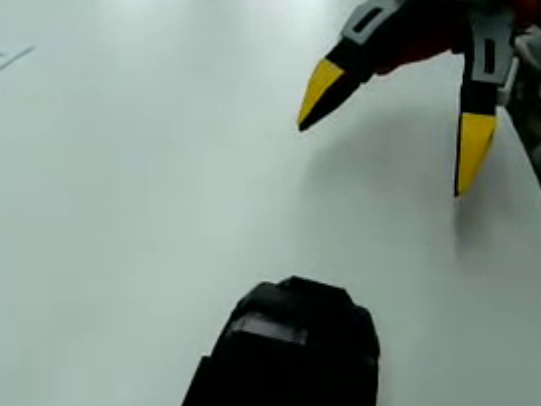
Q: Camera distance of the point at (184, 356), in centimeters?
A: Somewhere near 18.1 cm.
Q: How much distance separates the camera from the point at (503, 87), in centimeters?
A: The point at (503, 87) sits about 23.4 cm away.
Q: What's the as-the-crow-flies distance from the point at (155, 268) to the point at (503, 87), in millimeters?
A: The distance is about 235 mm.
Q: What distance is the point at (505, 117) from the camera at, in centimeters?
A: That's 41.2 cm.
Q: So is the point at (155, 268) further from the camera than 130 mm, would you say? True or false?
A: True.
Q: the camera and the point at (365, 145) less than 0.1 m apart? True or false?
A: False.
